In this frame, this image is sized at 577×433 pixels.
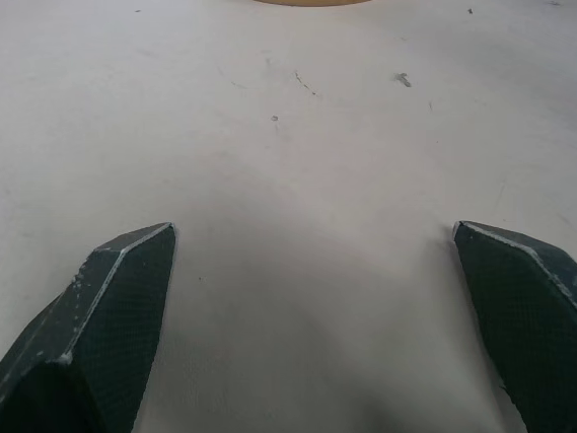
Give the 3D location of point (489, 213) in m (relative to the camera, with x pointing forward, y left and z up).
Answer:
(0.112, -0.056, 0.001)

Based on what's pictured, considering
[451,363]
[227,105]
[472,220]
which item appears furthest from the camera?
[227,105]

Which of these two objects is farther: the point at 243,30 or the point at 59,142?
the point at 243,30

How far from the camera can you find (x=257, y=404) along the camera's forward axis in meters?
0.083

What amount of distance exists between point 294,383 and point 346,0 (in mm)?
173

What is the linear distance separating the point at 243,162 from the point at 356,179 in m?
0.035

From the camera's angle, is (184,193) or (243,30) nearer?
(184,193)

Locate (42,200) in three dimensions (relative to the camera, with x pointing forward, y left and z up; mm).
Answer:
(113, 71, 5)

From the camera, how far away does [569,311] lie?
0.063 m

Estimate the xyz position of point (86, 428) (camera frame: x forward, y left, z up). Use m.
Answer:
(0.061, 0.032, -0.033)

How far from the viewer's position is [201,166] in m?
0.122

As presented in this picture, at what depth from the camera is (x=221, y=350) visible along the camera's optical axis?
0.293ft

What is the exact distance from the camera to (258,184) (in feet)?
0.388

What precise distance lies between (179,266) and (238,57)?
3.78 inches

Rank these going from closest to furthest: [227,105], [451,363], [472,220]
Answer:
[451,363] < [472,220] < [227,105]

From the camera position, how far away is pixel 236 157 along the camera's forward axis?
125mm

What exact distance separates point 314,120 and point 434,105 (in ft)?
0.141

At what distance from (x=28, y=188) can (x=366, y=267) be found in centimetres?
10.0

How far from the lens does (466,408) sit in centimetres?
8.1

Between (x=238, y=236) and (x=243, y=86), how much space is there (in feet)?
0.218

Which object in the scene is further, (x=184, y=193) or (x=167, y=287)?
(x=184, y=193)

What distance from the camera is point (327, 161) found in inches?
4.87

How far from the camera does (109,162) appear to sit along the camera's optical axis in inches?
4.84
